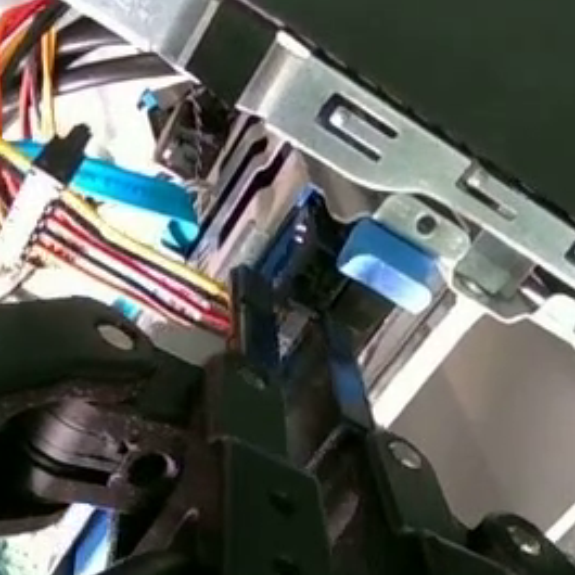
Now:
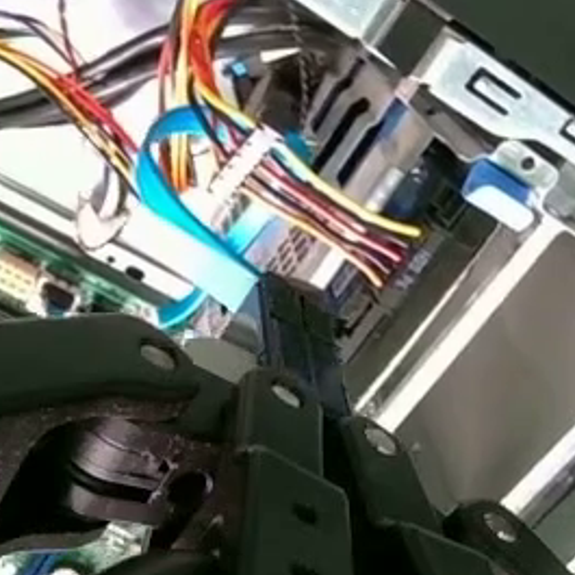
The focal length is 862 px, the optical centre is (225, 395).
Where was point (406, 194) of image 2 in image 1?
[284, 258]
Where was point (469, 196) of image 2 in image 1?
[347, 267]
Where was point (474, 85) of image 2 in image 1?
[328, 119]
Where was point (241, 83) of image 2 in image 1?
[155, 117]
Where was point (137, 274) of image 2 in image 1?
hidden
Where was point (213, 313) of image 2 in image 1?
hidden
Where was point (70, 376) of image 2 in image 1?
on the gripper
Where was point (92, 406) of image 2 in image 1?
on the gripper
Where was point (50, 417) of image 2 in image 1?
on the gripper
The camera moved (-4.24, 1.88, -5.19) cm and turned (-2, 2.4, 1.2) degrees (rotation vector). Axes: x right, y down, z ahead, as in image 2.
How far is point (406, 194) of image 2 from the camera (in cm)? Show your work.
In image 1: (284, 258)
Lens distortion: small
Without the rotation = (284, 258) rotated by (2, -2.4, -1.2) degrees = (245, 226)
Shift in x = 245 − 406 = -161 px
Pixels from centre = 245 − 225 = 20 px
Depth = (focal length × move right − pixels from centre × move ahead) / shift = (862 × (-4.24) − 20 × (-5.19)) / (-161) = (-3654.88 − (-103.8)) / (-161) = -3551.08 / (-161) = 22.1 cm
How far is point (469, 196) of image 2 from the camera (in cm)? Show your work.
In image 1: (347, 267)
Lens distortion: small
Without the rotation = (347, 267) rotated by (2, -2.4, -1.2) degrees = (308, 235)
Shift in x = 308 − 469 = -161 px
Pixels from centre = 308 − 225 = 83 px
Depth = (focal length × move right − pixels from centre × move ahead) / shift = (862 × (-4.24) − 83 × (-5.19)) / (-161) = (-3654.88 − (-430.77)) / (-161) = -3224.11 / (-161) = 20.0 cm
